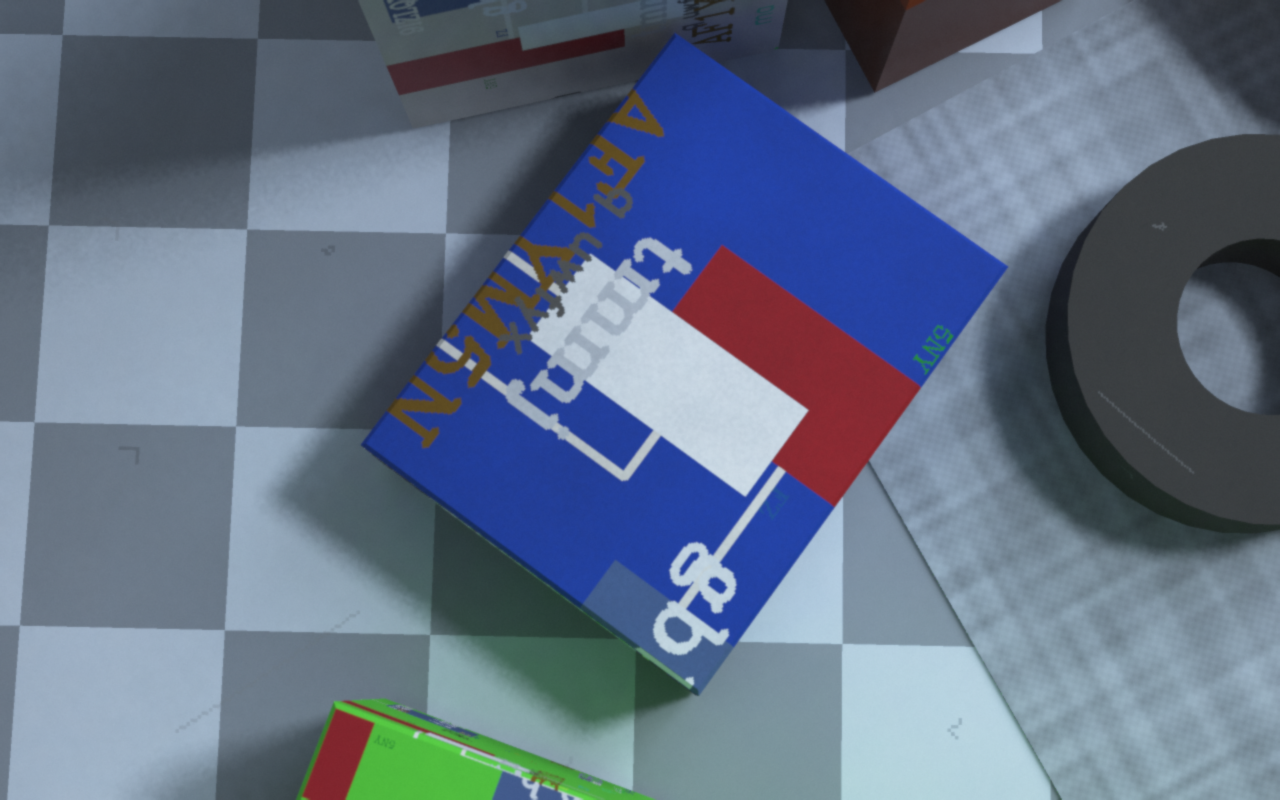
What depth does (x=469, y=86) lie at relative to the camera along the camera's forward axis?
33.9cm

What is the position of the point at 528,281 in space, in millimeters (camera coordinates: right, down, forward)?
(-19, -21, 321)

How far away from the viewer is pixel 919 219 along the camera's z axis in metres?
0.322

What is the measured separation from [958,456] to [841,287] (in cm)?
4.6

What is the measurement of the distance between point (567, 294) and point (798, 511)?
55 mm

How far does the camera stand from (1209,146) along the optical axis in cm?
33.4

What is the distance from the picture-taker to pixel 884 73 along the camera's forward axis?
0.345 m

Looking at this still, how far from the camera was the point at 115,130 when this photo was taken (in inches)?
14.02

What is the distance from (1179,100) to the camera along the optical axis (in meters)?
0.355

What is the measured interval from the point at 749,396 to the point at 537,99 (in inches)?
3.07

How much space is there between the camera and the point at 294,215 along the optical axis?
0.353m

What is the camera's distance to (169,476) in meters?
0.346

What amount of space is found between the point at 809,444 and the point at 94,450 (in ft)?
0.442

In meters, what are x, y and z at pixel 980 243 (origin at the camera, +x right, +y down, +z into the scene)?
(0.065, -0.030, 0.351)

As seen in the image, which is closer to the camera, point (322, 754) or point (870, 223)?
point (322, 754)

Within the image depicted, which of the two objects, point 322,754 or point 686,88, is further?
point 686,88

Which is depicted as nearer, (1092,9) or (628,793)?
(628,793)
